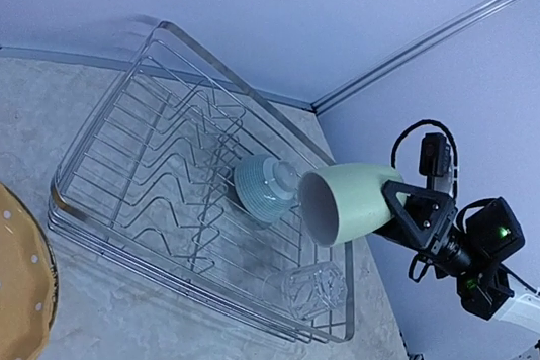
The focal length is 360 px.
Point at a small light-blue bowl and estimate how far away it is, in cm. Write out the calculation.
Position in the image: (264, 187)
Opposite edges: (256, 219), (270, 157)
Apparent span = √((270 − 256)² + (219 − 157)²) = 64 px
True span ≈ 9.4 cm
Depth = focal length × true span ÷ apparent span = 360 × 9.4 ÷ 64 = 52.9 cm
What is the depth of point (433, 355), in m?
0.837
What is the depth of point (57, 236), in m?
0.326
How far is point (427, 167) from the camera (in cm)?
40.6
